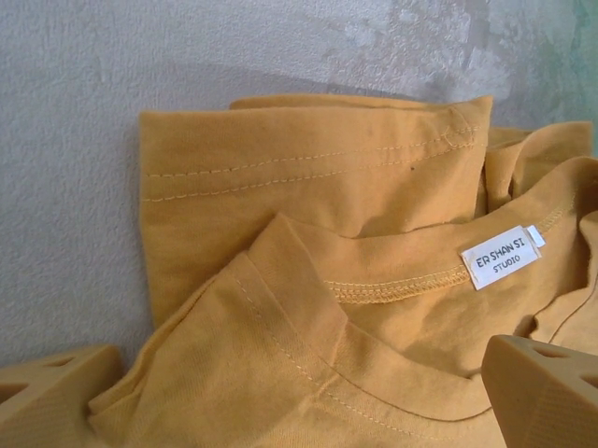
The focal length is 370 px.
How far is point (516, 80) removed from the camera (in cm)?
21.2

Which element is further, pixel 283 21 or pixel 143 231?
pixel 283 21

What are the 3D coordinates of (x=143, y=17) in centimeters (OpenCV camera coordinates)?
(-4.1, -5.5, 9.7)

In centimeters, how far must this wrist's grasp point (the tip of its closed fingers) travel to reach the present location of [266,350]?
0.8

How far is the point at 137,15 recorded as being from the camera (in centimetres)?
9.6

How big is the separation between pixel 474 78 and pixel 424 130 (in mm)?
71

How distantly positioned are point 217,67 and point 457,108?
0.101 metres

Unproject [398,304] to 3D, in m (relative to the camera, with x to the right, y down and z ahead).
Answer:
(0.036, 0.029, 0.128)

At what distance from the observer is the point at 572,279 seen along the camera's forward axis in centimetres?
18.7

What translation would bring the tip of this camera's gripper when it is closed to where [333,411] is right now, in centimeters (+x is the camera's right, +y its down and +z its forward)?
(1.0, 2.0, 0.9)

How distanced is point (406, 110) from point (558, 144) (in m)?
0.105

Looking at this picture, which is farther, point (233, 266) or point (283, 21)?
point (283, 21)

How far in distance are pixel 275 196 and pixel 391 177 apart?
2.01 inches

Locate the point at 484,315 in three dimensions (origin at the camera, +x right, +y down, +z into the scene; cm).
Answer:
(7.7, 3.8, 14.6)

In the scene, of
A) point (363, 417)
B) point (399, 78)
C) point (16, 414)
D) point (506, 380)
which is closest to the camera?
point (16, 414)

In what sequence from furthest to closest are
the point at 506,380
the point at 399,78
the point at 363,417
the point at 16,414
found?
the point at 399,78 > the point at 363,417 > the point at 506,380 > the point at 16,414

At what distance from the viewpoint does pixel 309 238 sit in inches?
4.49

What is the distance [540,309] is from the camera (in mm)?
176

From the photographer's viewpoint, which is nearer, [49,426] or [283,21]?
[49,426]

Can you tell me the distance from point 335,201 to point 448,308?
64 millimetres

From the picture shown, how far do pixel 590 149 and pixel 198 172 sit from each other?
0.712 ft

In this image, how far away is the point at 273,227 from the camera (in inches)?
4.17

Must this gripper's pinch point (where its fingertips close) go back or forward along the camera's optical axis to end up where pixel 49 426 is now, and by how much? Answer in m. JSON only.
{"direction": "back", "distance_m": 0.024}

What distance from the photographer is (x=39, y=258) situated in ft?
0.281

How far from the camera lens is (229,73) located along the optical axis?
111 millimetres

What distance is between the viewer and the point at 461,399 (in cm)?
12.9

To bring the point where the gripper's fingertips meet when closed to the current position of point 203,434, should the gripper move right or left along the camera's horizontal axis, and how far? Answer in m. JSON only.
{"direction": "left", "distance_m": 0.023}
